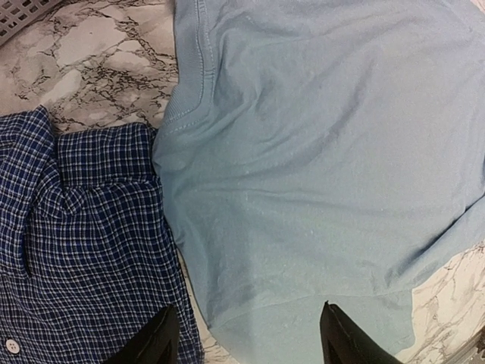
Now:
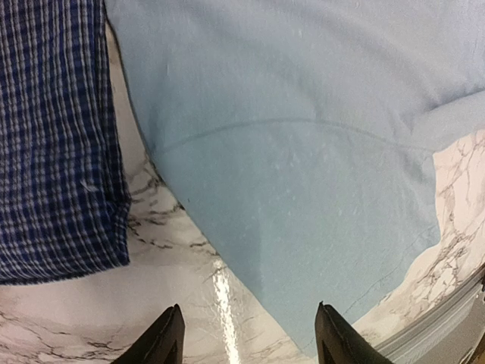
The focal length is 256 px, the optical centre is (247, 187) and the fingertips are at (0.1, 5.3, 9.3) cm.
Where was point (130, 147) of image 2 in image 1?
[202, 330]
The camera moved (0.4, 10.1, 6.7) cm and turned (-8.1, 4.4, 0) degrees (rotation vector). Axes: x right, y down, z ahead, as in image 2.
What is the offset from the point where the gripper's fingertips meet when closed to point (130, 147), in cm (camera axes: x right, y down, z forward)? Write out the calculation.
Match in image 1: (202, 330)
Lens distortion: too large to triangulate
Depth by eye ≈ 11.6 cm
Right of the camera ≈ -5.7 cm
Down from the camera ≈ -1.9 cm
From the fingertips = (right, down, depth) - fingertips = (-5.7, -1.9, 11.6) - (0.1, 5.3, 9.3) = (-5.8, -7.2, 2.3) cm
Between the fingers? no
